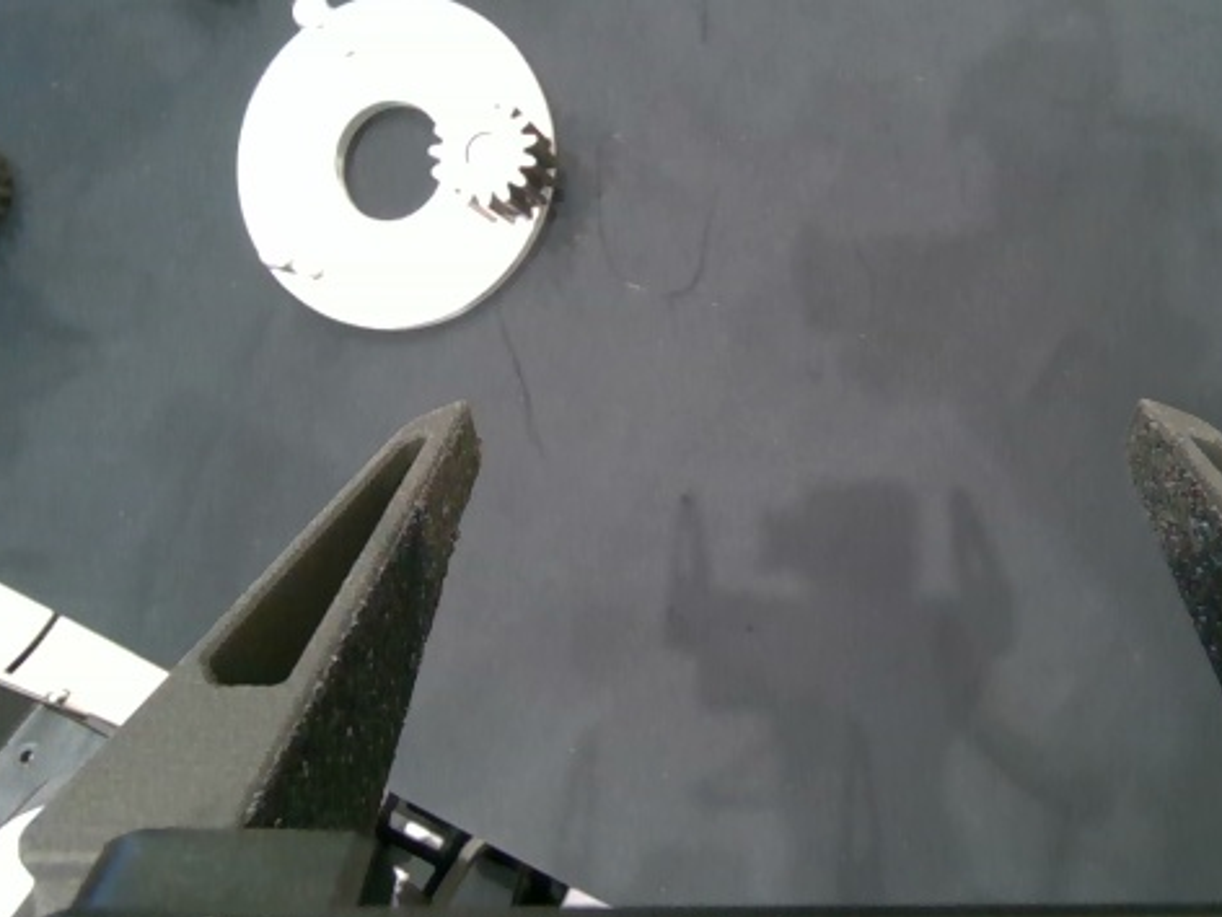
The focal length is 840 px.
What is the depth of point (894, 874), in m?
0.326
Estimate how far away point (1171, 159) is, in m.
0.313
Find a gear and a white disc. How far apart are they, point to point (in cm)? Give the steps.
Gear: at (495, 156), depth ≈ 30.9 cm
White disc: at (392, 53), depth ≈ 34.2 cm
Gap in the image plane ≈ 7.6 cm
Depth gap = 34.2 - 30.9 = 3.3 cm
Straight-line distance = √(gap in the image plane² + depth gap²) = √(7.6² + 3.3²) = 8.3 cm
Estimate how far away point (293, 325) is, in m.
0.359
